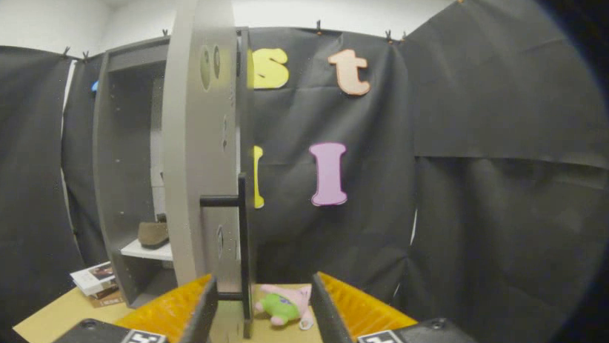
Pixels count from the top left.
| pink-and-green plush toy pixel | column 285, row 306 |
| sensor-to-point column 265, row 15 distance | 44.3 cm. |
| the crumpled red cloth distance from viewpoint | Crumpled red cloth not found. |
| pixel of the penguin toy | Not visible. |
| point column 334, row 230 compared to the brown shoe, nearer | The brown shoe. |
